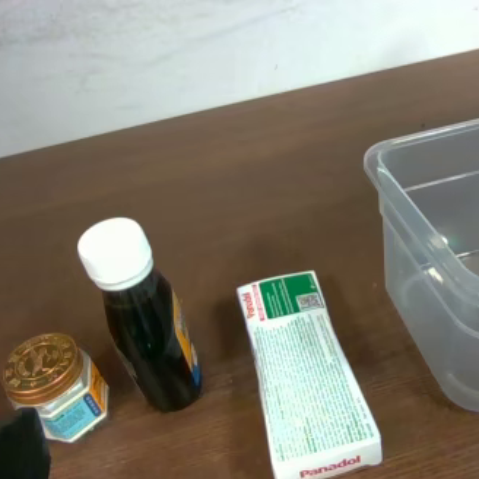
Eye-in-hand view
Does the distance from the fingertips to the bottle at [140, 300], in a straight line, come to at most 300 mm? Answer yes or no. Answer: Yes.
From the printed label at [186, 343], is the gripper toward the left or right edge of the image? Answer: right
